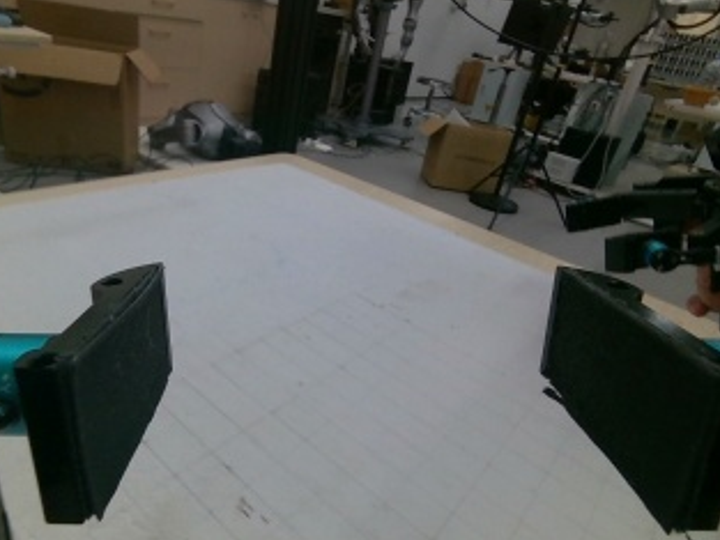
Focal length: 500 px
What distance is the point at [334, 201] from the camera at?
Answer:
Somewhere near 21.8 inches.
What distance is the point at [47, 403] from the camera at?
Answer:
Somewhere near 2.3 inches.
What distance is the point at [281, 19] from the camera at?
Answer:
Somewhere near 52.4 inches.
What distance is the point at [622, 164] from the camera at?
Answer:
Somewhere near 134.2 inches.
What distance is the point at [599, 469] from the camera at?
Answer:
Somewhere near 10.7 inches.
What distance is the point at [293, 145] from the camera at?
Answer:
Somewhere near 58.7 inches.
